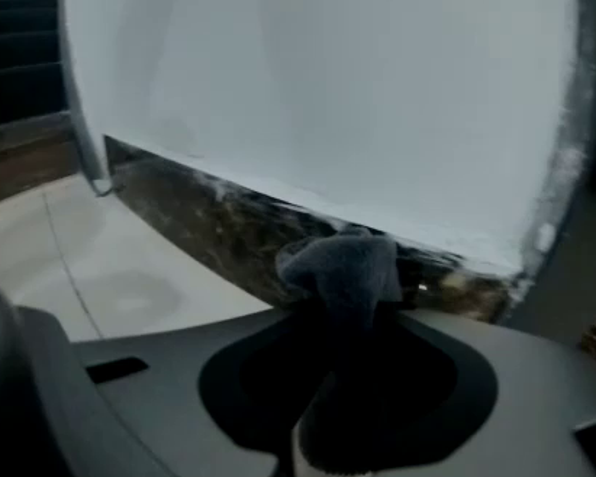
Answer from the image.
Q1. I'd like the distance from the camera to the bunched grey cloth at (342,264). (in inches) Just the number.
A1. 3.6

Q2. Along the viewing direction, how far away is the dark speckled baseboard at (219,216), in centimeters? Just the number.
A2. 20.7

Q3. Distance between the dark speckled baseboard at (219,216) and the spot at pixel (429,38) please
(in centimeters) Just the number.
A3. 21.6

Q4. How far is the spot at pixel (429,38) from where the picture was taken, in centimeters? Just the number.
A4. 7.4

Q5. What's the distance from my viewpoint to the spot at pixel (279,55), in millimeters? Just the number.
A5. 123

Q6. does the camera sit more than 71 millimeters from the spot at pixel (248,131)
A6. yes

